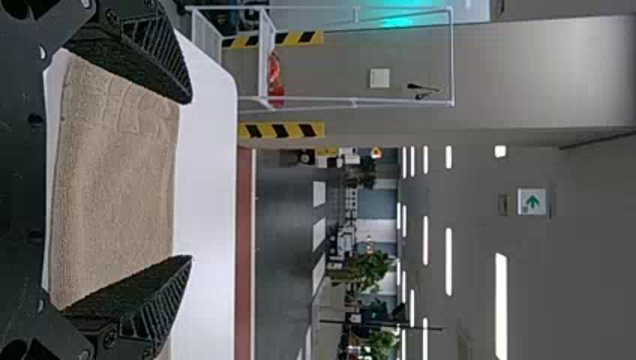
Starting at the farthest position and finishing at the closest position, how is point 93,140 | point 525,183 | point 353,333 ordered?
1. point 353,333
2. point 525,183
3. point 93,140

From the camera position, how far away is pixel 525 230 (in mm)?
3314

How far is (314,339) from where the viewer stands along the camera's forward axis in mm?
6535

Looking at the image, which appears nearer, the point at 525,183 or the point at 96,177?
the point at 96,177

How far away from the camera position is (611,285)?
2164 millimetres

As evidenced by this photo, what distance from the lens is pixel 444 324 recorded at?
6.414 m

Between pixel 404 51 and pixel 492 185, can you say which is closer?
pixel 404 51

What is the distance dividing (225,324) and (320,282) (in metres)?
7.293

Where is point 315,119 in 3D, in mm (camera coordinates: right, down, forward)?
(-16, -398, 2181)

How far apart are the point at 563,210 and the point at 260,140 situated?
8.336ft

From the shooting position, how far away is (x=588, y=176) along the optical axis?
236.6cm

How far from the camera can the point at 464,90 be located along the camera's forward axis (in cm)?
203.9

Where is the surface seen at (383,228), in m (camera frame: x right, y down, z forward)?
(2.023, 1.559, 10.117)

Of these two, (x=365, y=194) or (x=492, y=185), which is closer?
(x=492, y=185)

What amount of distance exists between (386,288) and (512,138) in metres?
8.218

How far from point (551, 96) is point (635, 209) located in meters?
0.863

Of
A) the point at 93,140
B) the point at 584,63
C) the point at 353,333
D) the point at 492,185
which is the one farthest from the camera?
the point at 353,333

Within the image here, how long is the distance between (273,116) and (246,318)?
2017 mm

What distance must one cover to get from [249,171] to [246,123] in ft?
3.124

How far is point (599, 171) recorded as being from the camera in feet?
7.427

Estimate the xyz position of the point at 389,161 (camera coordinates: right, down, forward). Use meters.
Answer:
(2.219, -0.544, 10.164)

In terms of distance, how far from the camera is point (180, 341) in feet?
1.553

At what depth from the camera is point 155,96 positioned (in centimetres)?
39.3
